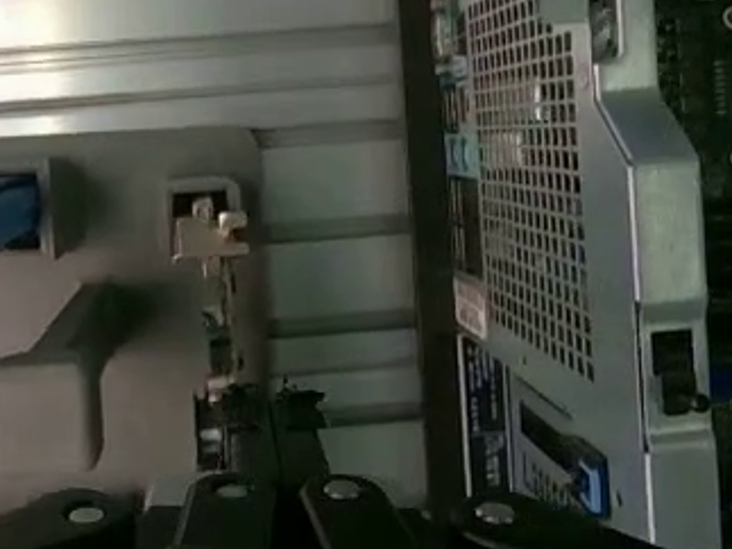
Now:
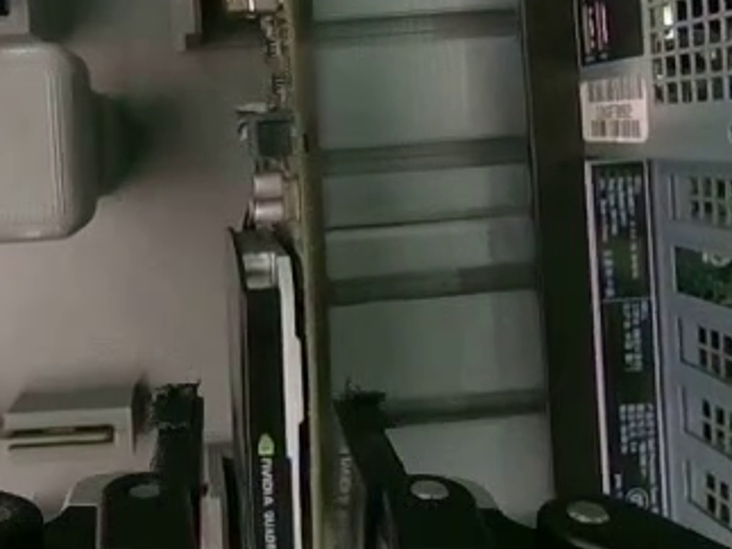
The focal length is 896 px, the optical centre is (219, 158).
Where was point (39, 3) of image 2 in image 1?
[60, 231]
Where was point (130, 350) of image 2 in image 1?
[125, 471]
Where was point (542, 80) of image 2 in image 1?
[426, 275]
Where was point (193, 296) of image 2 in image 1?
[173, 427]
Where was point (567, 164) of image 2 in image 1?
[443, 335]
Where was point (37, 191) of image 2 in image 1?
[70, 453]
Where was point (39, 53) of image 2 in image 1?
[69, 365]
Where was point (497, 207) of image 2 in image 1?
[396, 360]
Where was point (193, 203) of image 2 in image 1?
[173, 360]
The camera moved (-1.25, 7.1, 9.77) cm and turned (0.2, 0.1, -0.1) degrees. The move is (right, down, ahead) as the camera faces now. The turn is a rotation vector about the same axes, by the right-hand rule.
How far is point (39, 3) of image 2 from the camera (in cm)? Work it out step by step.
In image 1: (60, 231)
Lens distortion: small
With the camera's turn undone = (60, 231) rotated by (-0.2, -0.1, 0.1) degrees = (58, 234)
Disparity in y = 234 − 3 = 231 px
Pixels from centre = 234 − 158 = 76 px
Depth = (focal length × move down − pixels from centre × move ahead) / disparity = (896 × 7.1 − 76 × 9.77) / 231 = (6361.6 − 742.52) / 231 = 5619.08 / 231 = 24.3 cm
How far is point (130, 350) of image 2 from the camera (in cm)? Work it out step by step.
In image 1: (125, 471)
Lens distortion: small
With the camera's turn undone = (125, 471) rotated by (-0.2, -0.1, 0.1) degrees = (123, 474)
Disparity in y = 474 − 350 = 124 px
Pixels from centre = 474 − 158 = 316 px
Depth = (focal length × move down − pixels from centre × move ahead) / disparity = (896 × 7.1 − 316 × 9.77) / 124 = (6361.6 − 3087.32) / 124 = 3274.28 / 124 = 26.4 cm
